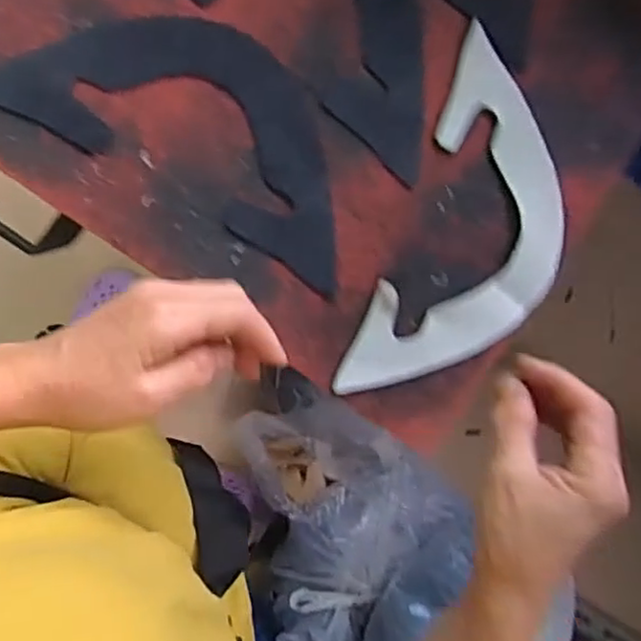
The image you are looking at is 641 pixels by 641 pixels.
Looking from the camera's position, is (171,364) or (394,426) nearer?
(171,364)

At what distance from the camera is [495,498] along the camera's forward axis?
36.3 cm

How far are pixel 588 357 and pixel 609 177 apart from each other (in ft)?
3.534

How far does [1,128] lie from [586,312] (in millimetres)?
1293

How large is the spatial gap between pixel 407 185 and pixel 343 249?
63 millimetres

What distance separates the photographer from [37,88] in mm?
402

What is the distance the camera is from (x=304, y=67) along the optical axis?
0.439m

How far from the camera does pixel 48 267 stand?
1.119 meters

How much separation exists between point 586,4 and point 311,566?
3.028 ft

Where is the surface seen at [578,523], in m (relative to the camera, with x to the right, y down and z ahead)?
(0.124, 0.098, 0.350)

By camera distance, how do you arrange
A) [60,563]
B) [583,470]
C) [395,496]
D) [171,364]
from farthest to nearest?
[395,496]
[583,470]
[171,364]
[60,563]

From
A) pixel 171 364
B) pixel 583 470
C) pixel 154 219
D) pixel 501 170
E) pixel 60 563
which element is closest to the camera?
pixel 60 563

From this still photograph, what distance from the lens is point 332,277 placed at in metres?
0.461

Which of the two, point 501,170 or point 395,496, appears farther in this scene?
point 395,496

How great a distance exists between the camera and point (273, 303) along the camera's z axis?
1.495ft

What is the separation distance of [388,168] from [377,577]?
2.740 feet

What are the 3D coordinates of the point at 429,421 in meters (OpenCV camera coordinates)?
(0.075, 0.071, 0.491)

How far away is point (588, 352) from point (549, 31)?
1129 mm

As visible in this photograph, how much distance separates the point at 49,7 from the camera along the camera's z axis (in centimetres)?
40.0

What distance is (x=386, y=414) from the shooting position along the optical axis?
489 mm

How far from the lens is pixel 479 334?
0.488 metres

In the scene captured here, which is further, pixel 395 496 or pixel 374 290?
pixel 395 496

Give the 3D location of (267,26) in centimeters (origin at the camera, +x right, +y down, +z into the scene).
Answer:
(-3.6, -19.7, 43.0)
